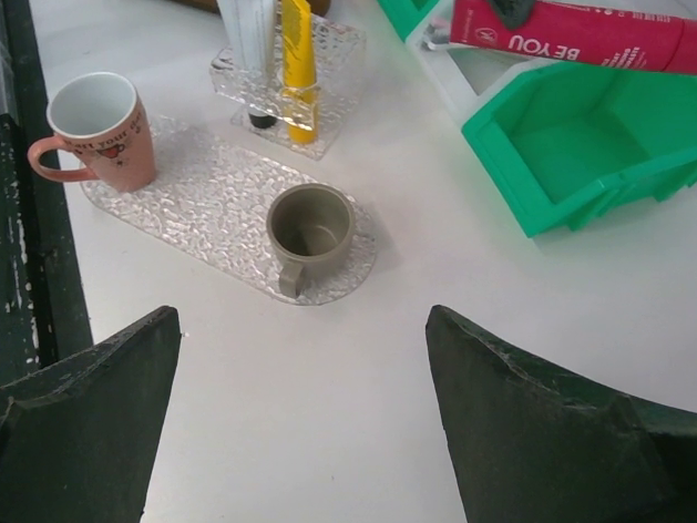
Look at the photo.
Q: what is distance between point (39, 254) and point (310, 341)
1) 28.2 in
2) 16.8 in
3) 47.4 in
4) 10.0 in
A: 4) 10.0 in
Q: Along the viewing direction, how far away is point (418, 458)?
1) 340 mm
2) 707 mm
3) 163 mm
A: 1) 340 mm
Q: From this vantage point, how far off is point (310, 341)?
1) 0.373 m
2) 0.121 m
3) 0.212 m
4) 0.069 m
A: 1) 0.373 m
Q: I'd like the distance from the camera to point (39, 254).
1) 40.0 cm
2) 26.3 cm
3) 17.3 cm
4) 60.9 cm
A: 1) 40.0 cm
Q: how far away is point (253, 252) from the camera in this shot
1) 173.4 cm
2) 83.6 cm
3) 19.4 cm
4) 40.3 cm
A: 4) 40.3 cm
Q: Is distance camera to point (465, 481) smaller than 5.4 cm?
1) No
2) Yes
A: 1) No
